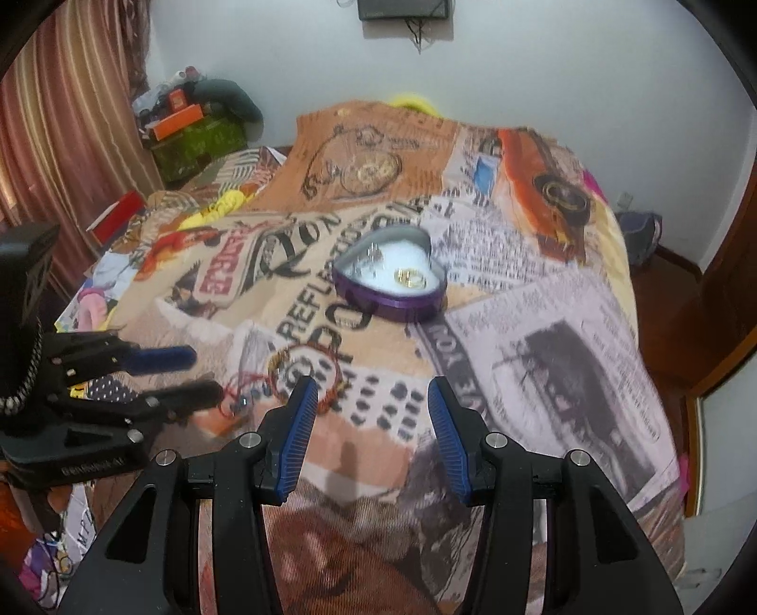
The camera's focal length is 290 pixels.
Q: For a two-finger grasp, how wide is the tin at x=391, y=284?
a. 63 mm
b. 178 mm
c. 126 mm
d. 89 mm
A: d
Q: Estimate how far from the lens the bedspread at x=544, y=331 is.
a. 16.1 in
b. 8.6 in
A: b
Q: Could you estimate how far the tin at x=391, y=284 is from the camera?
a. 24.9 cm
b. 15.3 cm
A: a
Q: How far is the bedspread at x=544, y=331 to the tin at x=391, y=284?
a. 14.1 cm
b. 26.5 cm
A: a
